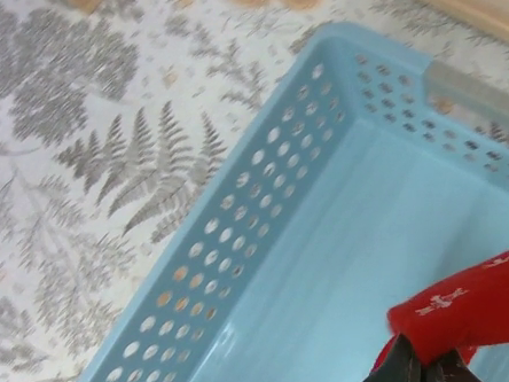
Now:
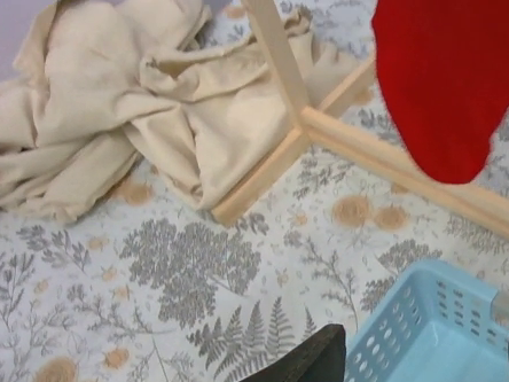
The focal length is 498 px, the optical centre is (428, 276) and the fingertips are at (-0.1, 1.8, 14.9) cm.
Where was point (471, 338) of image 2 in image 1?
[406, 138]
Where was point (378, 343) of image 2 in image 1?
[287, 140]
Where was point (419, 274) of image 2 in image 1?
[330, 45]
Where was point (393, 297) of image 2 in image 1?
[297, 76]
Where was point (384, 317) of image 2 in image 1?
[288, 103]
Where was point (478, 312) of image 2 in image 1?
[410, 96]
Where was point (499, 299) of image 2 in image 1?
[433, 71]
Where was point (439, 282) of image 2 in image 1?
[358, 57]
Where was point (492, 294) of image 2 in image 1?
[423, 64]
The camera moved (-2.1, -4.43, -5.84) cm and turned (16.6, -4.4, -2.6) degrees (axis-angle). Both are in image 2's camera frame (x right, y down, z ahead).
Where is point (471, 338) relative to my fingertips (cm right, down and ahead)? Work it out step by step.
In image 1: (406, 138)
Lens distortion: small
Without the rotation = (406, 138) rotated by (-16.6, 4.4, 2.6) degrees = (447, 286)
Disparity in y = 286 - 338 = -52 px
Pixels from centre = 286 - 276 = 10 px
Depth = (focal length · move down - pixels from centre · move ahead) / disparity = (498 · (-4.43) - 10 · (-5.84)) / (-52) = (-2206.14 - (-58.4)) / (-52) = -2147.74 / (-52) = 41.3 cm
Right of the camera = (x - centre x) · depth / focal length = (471 - 428) · 41.3 / 498 = 3.6 cm
Down from the camera = (y - centre y) · depth / focal length = (338 - 276) · 41.3 / 498 = 5.1 cm
From the fingertips = (right, down, depth) - fingertips = (3.6, 5.1, 41.3) - (-0.1, 1.8, 14.9) = (3.7, 3.3, 26.4) cm
If I closed now, would that point be between the fingertips? no
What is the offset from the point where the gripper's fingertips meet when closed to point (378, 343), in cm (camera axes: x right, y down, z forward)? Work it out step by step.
In image 1: (287, 140)
Lens distortion: small
Without the rotation = (287, 140) rotated by (-16.6, 4.4, 2.6) degrees = (335, 284)
Disparity in y = 284 - 343 = -59 px
Pixels from centre = 284 - 276 = 8 px
Depth = (focal length · move down - pixels from centre · move ahead) / disparity = (498 · (-4.43) - 8 · (-5.84)) / (-59) = (-2206.14 - (-46.72)) / (-59) = -2159.42 / (-59) = 36.6 cm
Right of the camera = (x - centre x) · depth / focal length = (378 - 428) · 36.6 / 498 = -3.7 cm
Down from the camera = (y - centre y) · depth / focal length = (343 - 276) · 36.6 / 498 = 4.9 cm
From the fingertips = (right, down, depth) - fingertips = (-3.7, 4.9, 36.6) - (-0.1, 1.8, 14.9) = (-3.6, 3.1, 21.7) cm
If I closed now, would that point be between the fingertips? no
